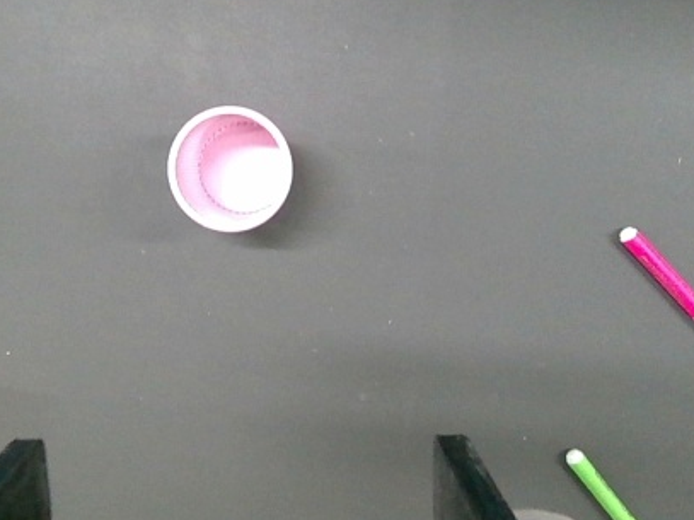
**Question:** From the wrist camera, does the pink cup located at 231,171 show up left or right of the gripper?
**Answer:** For the pink cup located at 231,171, it's left.

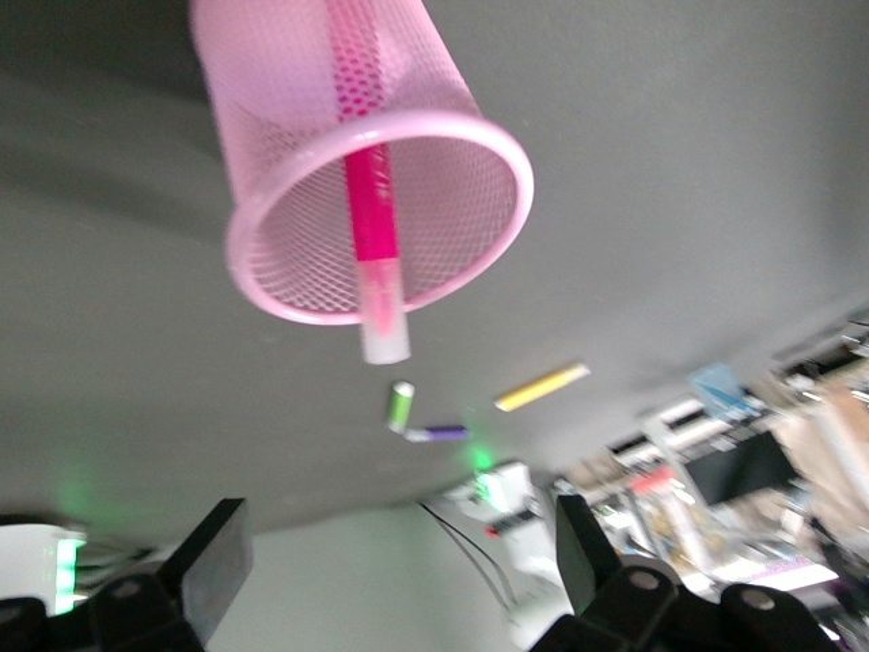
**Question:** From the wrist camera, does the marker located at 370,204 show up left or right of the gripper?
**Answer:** For the marker located at 370,204, it's left.

